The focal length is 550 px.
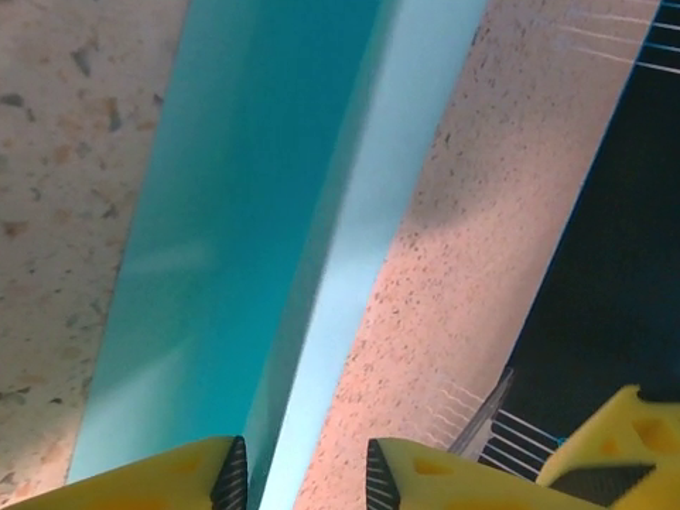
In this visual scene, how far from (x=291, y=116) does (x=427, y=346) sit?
194mm

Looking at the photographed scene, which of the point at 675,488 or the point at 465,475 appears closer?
the point at 465,475

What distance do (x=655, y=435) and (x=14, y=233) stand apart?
0.491ft

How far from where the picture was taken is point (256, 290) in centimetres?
12.4

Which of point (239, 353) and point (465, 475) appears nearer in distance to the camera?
point (465, 475)

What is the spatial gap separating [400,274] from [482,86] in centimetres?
7.2

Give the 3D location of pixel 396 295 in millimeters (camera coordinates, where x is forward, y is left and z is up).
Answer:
(208, -21, -15)

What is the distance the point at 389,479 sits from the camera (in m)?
0.074

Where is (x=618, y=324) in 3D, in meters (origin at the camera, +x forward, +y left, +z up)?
(0.606, -0.296, -0.074)

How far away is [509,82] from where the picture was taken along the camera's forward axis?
220 millimetres

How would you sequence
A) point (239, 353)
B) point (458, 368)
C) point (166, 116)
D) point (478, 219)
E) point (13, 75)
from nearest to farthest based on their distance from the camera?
point (13, 75), point (166, 116), point (239, 353), point (478, 219), point (458, 368)

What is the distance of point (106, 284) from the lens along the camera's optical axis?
0.279ft

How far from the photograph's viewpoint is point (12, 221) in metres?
0.067

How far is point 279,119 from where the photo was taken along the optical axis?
0.106 metres

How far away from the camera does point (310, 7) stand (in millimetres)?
100

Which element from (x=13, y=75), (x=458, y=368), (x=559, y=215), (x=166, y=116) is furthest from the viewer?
(x=559, y=215)

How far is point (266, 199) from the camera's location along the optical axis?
11.3 cm

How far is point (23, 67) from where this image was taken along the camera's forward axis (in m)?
0.061

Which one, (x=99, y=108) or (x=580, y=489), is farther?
(x=580, y=489)

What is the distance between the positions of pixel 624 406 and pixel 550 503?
0.298ft

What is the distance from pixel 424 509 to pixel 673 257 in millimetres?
602

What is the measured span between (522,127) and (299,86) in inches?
7.21

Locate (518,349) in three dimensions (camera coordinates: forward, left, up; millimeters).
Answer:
(657, -207, -111)
